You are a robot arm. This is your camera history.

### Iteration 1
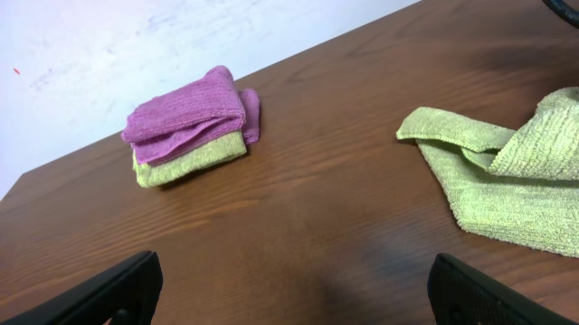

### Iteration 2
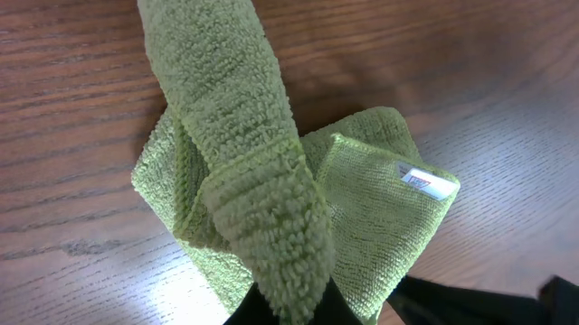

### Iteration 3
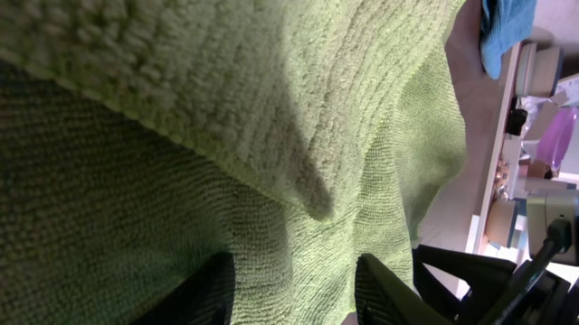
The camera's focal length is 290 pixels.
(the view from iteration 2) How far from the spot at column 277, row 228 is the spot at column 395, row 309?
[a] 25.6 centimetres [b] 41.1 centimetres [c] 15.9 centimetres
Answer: [c]
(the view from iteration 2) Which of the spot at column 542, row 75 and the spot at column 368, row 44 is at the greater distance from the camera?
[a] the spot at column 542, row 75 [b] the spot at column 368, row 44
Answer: [a]

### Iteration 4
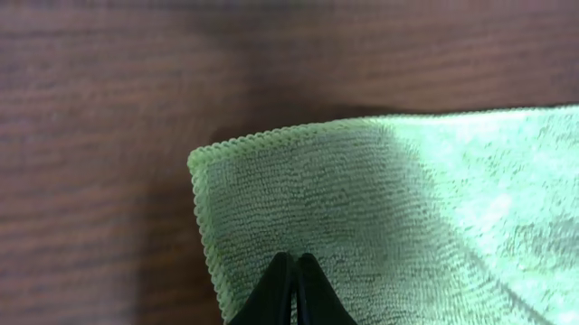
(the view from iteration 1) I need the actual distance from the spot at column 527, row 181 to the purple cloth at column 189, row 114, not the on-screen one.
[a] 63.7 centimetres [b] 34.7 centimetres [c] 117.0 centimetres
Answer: [b]

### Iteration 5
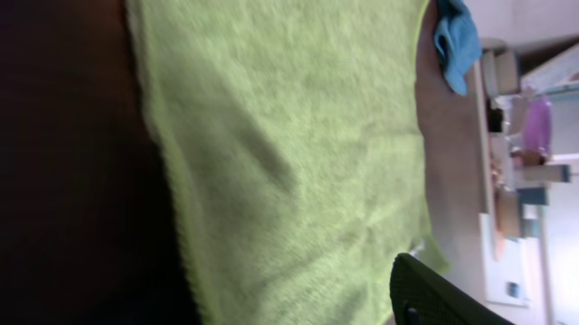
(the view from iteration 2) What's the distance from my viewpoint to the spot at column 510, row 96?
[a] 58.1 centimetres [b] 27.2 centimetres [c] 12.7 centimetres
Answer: [b]
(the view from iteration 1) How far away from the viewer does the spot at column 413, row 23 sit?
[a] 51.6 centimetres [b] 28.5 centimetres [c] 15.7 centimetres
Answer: [a]

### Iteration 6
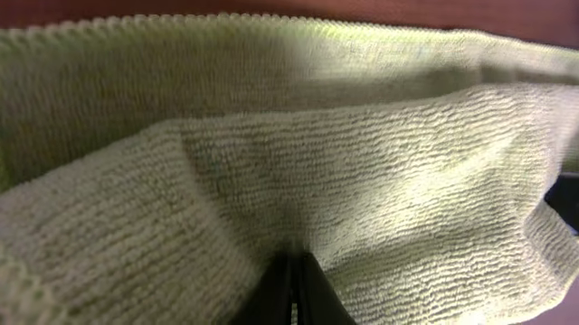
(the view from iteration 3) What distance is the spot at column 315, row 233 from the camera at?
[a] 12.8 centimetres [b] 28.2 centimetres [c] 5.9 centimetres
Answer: [a]
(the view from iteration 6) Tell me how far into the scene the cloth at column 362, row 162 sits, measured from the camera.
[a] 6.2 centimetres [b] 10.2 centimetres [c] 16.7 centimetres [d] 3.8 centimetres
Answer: [b]
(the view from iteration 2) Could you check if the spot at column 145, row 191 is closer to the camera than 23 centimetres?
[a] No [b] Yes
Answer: [b]
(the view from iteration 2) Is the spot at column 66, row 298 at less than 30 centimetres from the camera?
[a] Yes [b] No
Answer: [a]
